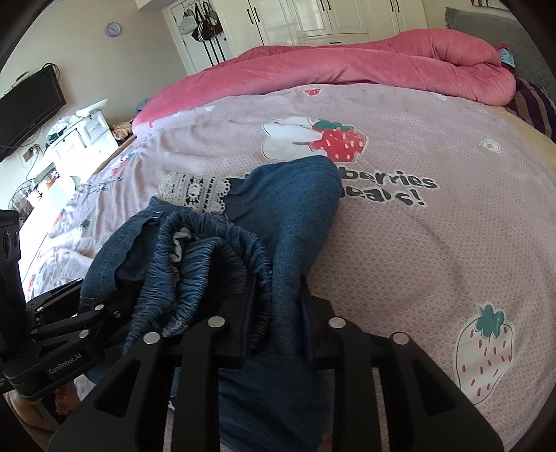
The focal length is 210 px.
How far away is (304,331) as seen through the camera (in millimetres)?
83

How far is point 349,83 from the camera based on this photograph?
0.422 m

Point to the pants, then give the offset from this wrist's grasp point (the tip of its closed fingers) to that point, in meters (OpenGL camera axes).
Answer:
(295,208), offset (0.011, 0.049, -0.003)

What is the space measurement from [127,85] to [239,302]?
2.696 meters

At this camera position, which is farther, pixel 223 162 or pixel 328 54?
pixel 328 54

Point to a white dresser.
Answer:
[83, 135]

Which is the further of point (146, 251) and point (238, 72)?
point (238, 72)

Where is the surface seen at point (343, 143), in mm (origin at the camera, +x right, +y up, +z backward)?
(84, 106, -241)

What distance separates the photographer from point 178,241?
0.113 metres

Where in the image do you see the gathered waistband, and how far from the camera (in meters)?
(208, 264), 0.106 meters

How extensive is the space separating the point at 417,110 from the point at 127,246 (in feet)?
1.407

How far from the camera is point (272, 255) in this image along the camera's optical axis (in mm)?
119

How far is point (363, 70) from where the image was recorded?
0.389 m

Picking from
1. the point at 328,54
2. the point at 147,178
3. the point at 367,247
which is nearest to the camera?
the point at 367,247

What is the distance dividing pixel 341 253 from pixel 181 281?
109 millimetres

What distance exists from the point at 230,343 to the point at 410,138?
293 mm

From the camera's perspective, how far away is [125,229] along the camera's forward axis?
13.7cm

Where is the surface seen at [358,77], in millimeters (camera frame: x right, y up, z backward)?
(208, 379, -405)

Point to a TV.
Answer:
(28, 100)

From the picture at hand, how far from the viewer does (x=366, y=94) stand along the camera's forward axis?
34.0cm

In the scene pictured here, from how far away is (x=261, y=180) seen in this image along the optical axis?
6.65 inches
